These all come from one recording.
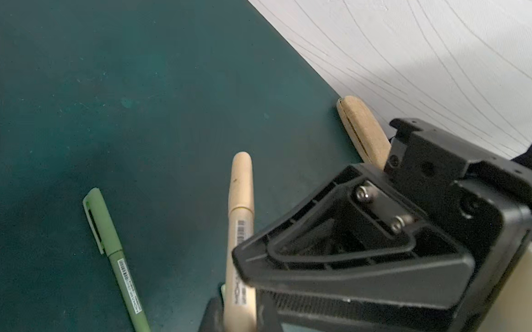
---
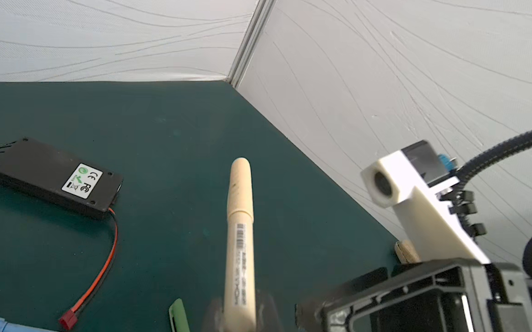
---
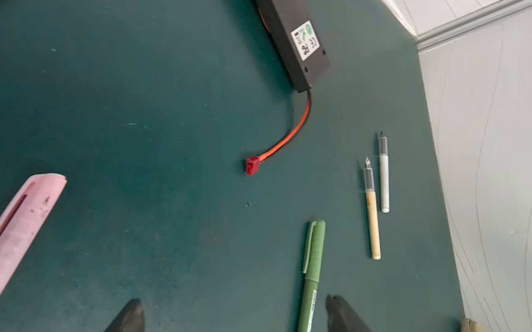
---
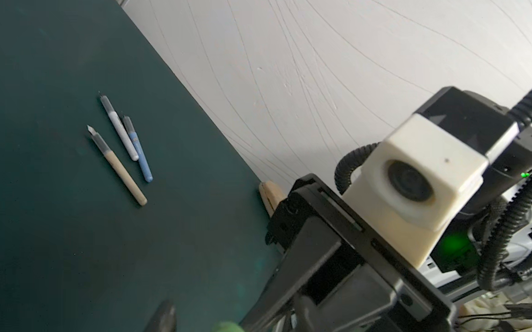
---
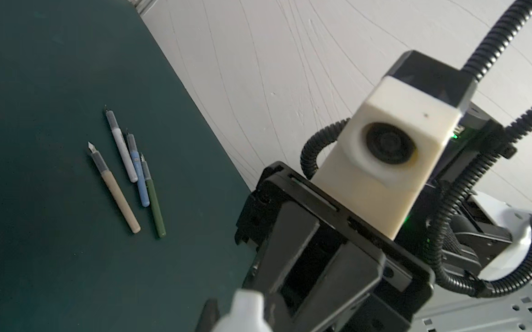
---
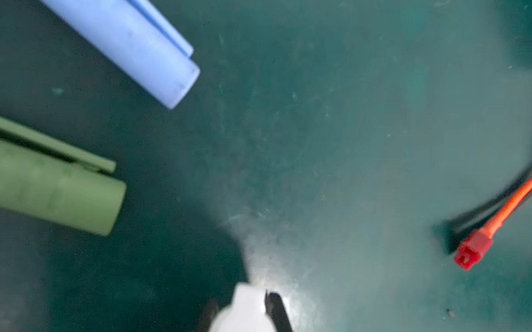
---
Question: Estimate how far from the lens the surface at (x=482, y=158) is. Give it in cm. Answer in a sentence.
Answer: Looking through the camera, the surface at (x=482, y=158) is about 15.3 cm away.

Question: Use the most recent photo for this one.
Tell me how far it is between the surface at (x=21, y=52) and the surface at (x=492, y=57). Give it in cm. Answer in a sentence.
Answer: The estimated distance from the surface at (x=492, y=57) to the surface at (x=21, y=52) is 18.1 cm.

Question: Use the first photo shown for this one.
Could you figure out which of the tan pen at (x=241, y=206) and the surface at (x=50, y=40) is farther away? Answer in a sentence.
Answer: Between the tan pen at (x=241, y=206) and the surface at (x=50, y=40), the more distant from the lens is the surface at (x=50, y=40).

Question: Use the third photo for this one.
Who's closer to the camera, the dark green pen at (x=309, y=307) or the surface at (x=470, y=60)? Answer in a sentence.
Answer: Of the surface at (x=470, y=60) and the dark green pen at (x=309, y=307), the one nearer the lens is the dark green pen at (x=309, y=307).

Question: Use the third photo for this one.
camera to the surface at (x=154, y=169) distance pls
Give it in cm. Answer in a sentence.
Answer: The photo places the surface at (x=154, y=169) at a depth of 20.8 cm.

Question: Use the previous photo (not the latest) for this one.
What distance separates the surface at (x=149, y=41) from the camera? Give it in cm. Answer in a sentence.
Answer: Relative to the camera, the surface at (x=149, y=41) sits at a depth of 67.2 cm.

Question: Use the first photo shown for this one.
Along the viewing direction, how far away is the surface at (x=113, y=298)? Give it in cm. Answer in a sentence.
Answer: The surface at (x=113, y=298) appears at a camera distance of 25.1 cm.

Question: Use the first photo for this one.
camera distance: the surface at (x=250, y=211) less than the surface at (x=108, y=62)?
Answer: yes

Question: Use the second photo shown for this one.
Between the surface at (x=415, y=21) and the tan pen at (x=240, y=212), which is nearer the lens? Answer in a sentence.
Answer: For the tan pen at (x=240, y=212) versus the surface at (x=415, y=21), closer to the camera is the tan pen at (x=240, y=212).

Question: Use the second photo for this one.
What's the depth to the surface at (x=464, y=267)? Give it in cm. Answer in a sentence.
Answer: In camera coordinates, the surface at (x=464, y=267) has a depth of 18.1 cm.

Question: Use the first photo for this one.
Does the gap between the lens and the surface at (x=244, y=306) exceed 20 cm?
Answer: no

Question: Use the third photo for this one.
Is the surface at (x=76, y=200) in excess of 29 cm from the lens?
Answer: no

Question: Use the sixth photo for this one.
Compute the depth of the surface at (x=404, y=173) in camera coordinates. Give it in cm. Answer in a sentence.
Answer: The camera sees the surface at (x=404, y=173) at a depth of 13.2 cm.

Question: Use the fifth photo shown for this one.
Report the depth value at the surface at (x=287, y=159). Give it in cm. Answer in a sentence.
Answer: In camera coordinates, the surface at (x=287, y=159) has a depth of 72.7 cm.

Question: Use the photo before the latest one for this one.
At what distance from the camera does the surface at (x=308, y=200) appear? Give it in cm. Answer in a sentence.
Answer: The surface at (x=308, y=200) sits 17.2 cm from the camera.

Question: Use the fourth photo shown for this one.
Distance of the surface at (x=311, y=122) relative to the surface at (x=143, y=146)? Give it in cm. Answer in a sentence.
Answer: Measured in 3D, the distance from the surface at (x=143, y=146) to the surface at (x=311, y=122) is 39.9 cm.

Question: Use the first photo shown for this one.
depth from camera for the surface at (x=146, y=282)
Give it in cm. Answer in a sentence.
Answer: Looking through the camera, the surface at (x=146, y=282) is about 27.1 cm away.

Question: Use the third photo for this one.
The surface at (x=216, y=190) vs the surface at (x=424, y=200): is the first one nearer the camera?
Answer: yes

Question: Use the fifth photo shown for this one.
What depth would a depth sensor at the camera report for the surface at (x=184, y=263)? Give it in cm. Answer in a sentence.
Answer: The surface at (x=184, y=263) is at a depth of 42.1 cm.

